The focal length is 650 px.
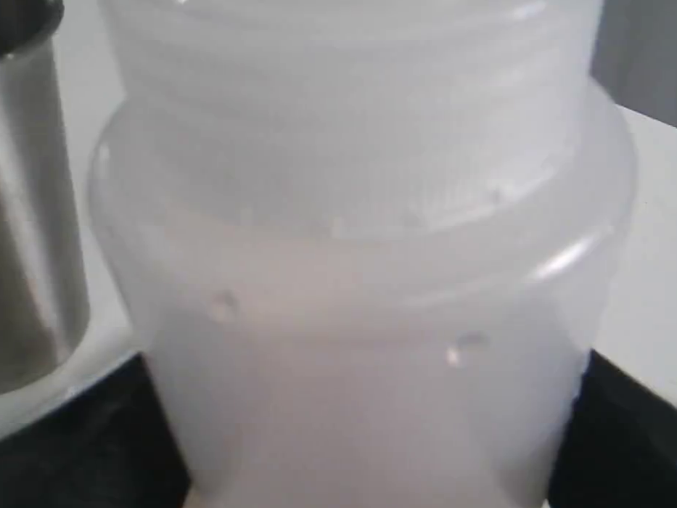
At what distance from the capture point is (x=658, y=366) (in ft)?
0.878

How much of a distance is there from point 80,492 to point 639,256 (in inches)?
12.17

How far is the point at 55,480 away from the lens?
0.225ft

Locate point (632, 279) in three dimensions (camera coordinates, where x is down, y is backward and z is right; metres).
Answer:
(0.012, -0.306, 0.140)

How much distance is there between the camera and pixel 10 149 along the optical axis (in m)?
0.163

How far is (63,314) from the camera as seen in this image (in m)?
0.227

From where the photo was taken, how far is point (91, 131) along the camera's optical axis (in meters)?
0.347

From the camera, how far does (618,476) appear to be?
0.069 m

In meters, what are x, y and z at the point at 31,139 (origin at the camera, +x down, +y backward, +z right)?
(-0.029, -0.167, -0.077)

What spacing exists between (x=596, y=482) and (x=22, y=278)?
0.177 metres

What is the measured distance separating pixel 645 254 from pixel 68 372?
26.8cm

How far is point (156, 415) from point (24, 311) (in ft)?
0.453

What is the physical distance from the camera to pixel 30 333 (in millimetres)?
215

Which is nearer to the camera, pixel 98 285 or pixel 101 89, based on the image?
pixel 98 285

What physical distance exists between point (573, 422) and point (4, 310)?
175 mm

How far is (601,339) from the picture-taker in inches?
10.77

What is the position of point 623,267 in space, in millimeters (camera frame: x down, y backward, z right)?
(7, -311, 138)

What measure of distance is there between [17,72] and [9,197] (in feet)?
0.112

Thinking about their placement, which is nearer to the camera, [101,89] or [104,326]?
[104,326]

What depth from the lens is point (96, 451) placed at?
0.077m
